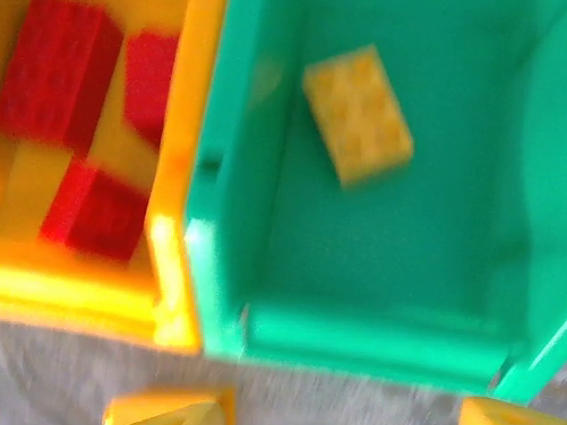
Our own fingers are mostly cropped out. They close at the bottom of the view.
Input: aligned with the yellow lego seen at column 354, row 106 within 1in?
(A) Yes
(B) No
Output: (B)
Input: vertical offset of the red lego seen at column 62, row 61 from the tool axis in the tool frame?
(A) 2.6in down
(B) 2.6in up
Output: (B)
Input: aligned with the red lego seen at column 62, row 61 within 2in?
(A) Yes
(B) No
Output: (B)
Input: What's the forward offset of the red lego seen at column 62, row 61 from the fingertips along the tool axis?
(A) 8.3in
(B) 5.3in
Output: (B)
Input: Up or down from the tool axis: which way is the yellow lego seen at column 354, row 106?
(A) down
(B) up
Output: (B)
